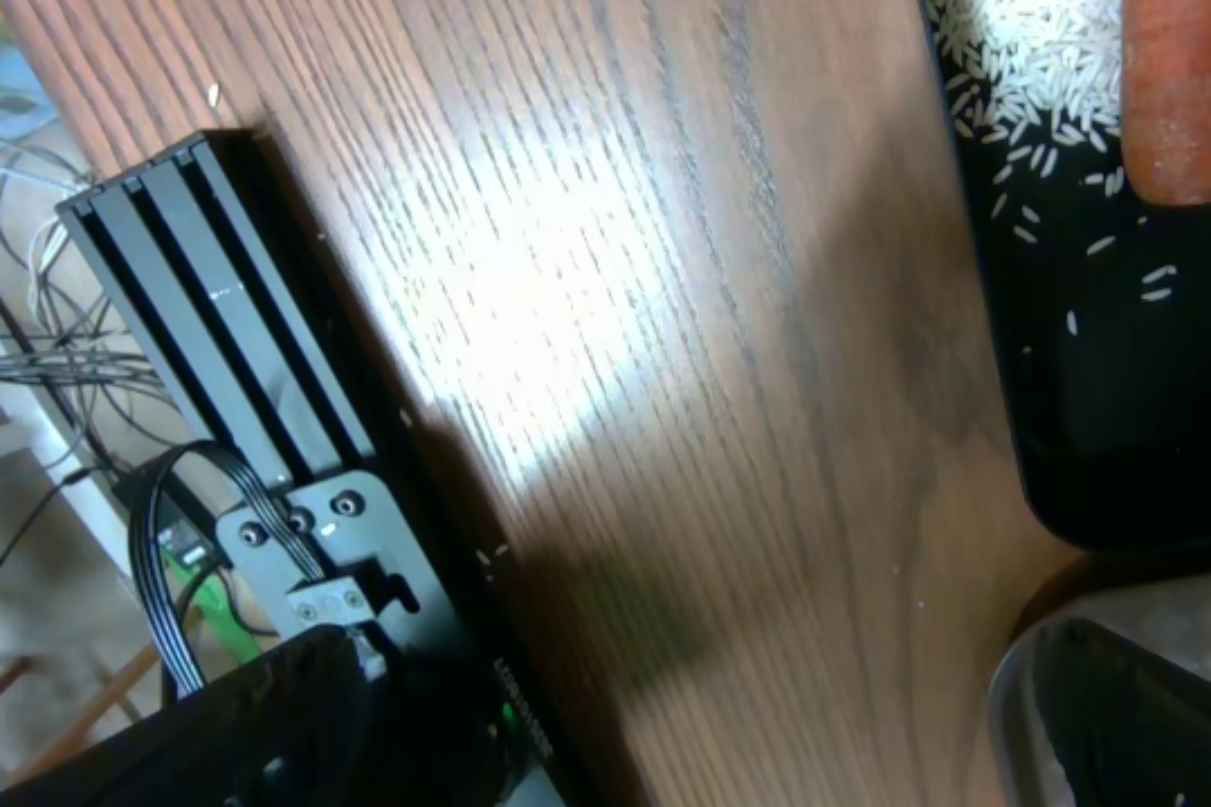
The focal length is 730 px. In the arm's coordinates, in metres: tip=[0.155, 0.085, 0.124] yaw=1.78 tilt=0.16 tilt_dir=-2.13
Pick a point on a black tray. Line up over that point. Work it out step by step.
Black tray: at (1209, 416)
Spot straight below the gripper: (741, 361)
Error right in the picture ≈ 0.134 m
Error up in the picture ≈ -0.008 m
Picture right, in the arm's axes = (cos(yaw), sin(yaw)) = (cos(1.78), sin(1.78)) = (-0.208, 0.978)
Picture up, in the arm's axes = (-sin(yaw), cos(yaw)) = (-0.978, -0.208)
Move = error right * picture right + error up * picture up = 0.134 * (-0.208, 0.978) + (-0.008) * (-0.978, -0.208) = (-0.020, 0.133) m
Target = tip + move = (0.155, 0.085) + (-0.020, 0.133) = (0.135, 0.218) m
Length of the move = sqrt((-0.020)^2 + 0.133^2) = 0.134 m
Lined up before moving (within 0.02 m)? 0.134 >= 0.02, so no
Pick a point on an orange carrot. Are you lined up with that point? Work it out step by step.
Orange carrot: at (1194, 39)
Spot straight below the gripper: (741, 361)
Error right in the picture ≈ 0.097 m
Error up in the picture ≈ 0.086 m
Picture right, in the arm's axes = (cos(yaw), sin(yaw)) = (cos(1.78), sin(1.78)) = (-0.208, 0.978)
Picture up, in the arm's axes = (-sin(yaw), cos(yaw)) = (-0.978, -0.208)
Move = error right * picture right + error up * picture up = 0.097 * (-0.208, 0.978) + 0.086 * (-0.978, -0.208) = (-0.104, 0.077) m
Target = tip + move = (0.155, 0.085) + (-0.104, 0.077) = (0.051, 0.162) m
Length of the move = sqrt((-0.104)^2 + 0.077^2) = 0.129 m
Lined up (within 0.02 m)? 0.129 >= 0.02, so no
